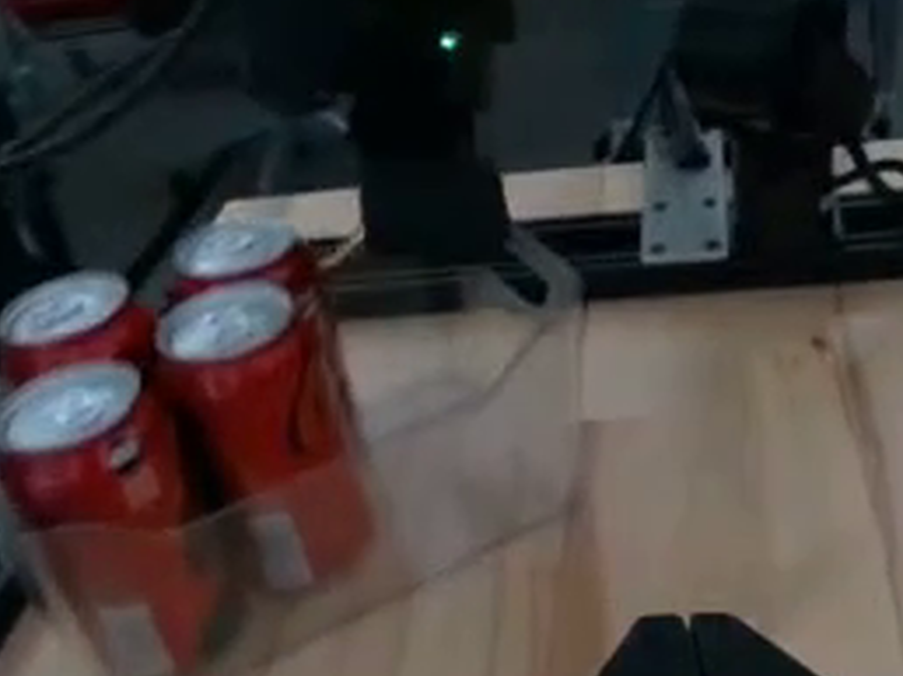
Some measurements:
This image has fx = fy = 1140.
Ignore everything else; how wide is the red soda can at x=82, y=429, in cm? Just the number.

5.8

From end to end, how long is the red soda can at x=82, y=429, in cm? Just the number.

12.3

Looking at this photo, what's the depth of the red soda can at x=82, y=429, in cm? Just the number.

40.4

